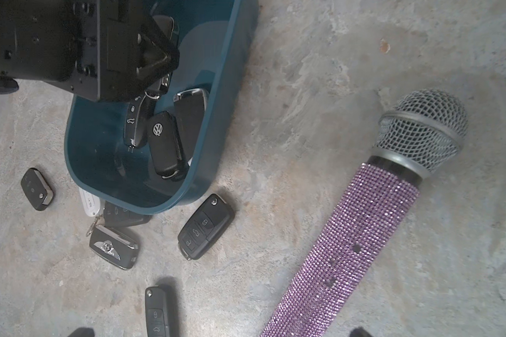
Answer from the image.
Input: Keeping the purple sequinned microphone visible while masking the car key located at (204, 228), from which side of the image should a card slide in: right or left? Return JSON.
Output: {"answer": "left"}
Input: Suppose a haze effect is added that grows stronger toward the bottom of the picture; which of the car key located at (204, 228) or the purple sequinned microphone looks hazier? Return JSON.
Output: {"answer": "the car key"}
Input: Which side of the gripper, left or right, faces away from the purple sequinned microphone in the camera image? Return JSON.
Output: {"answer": "left"}
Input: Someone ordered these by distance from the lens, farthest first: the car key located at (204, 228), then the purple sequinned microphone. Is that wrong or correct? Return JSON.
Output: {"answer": "correct"}
